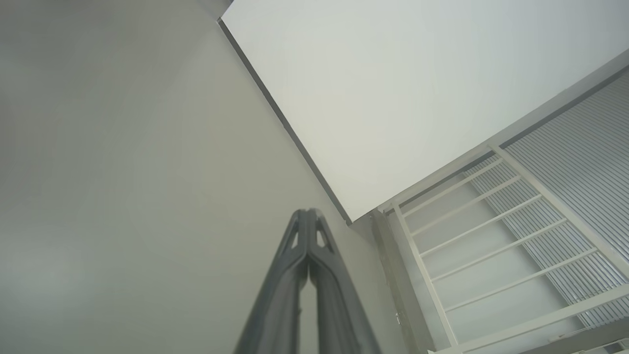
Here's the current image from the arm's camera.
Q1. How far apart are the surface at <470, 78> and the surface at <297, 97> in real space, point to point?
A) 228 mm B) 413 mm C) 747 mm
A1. C) 747 mm

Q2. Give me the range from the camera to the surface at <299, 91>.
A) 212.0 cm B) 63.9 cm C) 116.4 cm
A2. C) 116.4 cm

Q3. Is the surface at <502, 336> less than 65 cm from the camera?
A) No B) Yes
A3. A) No

